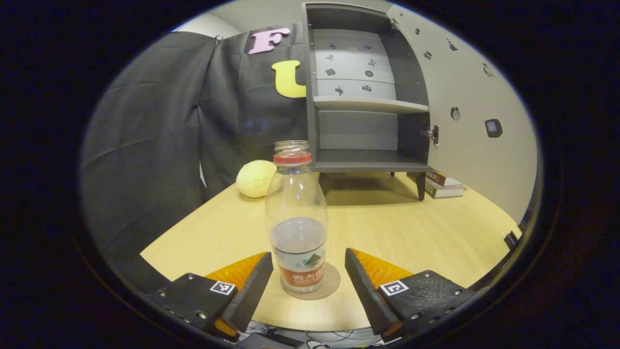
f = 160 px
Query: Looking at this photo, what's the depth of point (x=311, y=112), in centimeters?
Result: It's 36.6 cm away.
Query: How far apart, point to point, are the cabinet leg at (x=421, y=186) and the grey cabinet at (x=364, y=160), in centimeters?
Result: Straight line: 22.5 cm.
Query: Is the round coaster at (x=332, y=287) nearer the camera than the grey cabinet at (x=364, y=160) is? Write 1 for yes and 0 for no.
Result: 1
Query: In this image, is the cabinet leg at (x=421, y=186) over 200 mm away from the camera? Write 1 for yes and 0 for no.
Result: 1
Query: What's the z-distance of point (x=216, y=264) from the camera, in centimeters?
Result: About 22.3 cm from the camera.
